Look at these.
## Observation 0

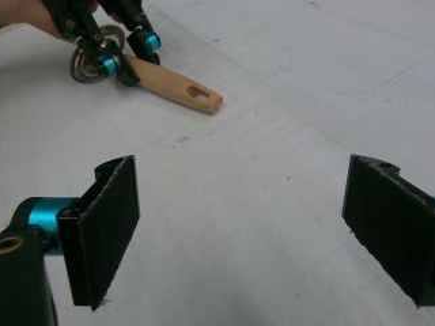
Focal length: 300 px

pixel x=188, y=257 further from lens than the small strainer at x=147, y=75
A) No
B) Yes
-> A)
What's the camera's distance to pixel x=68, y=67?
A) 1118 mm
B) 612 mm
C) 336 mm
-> C)
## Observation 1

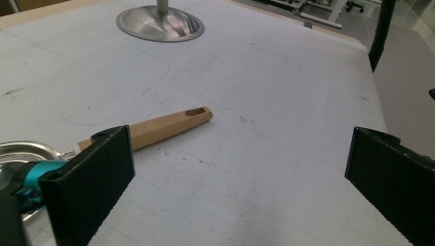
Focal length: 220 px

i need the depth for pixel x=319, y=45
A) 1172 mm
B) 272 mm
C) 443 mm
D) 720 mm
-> C)
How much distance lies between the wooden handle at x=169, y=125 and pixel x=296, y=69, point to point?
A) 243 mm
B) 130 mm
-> A)
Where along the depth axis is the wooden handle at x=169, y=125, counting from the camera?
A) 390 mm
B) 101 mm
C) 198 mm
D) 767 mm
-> C)
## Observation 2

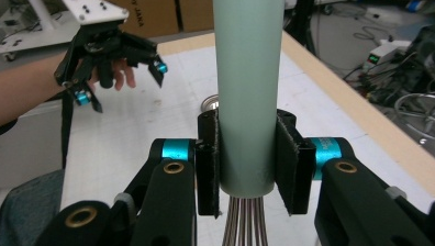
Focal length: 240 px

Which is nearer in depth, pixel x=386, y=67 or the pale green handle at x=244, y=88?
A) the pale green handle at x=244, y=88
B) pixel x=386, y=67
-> A)
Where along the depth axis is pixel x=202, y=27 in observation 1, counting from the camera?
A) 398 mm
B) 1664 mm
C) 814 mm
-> A)
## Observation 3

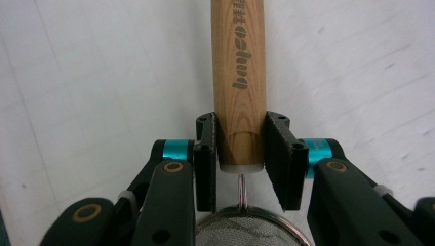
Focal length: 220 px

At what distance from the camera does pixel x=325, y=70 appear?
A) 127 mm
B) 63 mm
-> A)
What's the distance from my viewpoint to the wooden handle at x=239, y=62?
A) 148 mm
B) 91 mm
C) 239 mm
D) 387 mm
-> B)
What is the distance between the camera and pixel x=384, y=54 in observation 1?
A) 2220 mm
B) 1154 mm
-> A)
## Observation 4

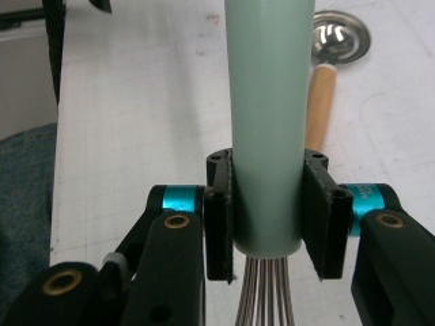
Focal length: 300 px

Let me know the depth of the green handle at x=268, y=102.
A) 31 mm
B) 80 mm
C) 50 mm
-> B)
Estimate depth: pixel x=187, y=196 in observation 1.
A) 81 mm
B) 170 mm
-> B)
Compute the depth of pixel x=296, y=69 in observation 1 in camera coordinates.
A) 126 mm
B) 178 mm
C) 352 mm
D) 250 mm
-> C)
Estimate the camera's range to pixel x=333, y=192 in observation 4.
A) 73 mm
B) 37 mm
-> A)
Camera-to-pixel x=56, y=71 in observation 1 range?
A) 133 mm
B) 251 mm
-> B)
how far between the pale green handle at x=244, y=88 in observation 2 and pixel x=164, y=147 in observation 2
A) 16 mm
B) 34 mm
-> B)
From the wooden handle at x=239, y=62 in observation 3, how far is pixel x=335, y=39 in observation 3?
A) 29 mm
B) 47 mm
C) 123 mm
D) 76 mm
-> D)
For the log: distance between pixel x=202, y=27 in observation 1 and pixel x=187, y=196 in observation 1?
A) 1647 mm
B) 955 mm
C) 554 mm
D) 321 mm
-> D)
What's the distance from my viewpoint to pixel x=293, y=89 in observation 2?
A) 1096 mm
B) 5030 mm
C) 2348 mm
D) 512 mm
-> D)
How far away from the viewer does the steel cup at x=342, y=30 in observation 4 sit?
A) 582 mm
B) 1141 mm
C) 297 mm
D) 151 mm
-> C)
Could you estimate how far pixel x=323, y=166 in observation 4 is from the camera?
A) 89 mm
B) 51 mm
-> A)
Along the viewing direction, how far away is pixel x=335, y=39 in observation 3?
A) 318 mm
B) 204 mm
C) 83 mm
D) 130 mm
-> D)
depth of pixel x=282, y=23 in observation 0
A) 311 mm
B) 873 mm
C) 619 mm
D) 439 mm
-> A)
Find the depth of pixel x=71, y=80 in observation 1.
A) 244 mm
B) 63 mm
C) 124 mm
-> A)
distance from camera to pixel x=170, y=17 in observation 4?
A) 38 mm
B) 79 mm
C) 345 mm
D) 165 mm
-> C)
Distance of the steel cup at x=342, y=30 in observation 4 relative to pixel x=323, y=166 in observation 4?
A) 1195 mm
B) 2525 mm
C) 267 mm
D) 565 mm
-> C)
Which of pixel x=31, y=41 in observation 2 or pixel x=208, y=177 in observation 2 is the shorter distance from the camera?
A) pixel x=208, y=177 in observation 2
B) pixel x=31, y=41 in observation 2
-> A)
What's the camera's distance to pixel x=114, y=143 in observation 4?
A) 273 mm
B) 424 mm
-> A)
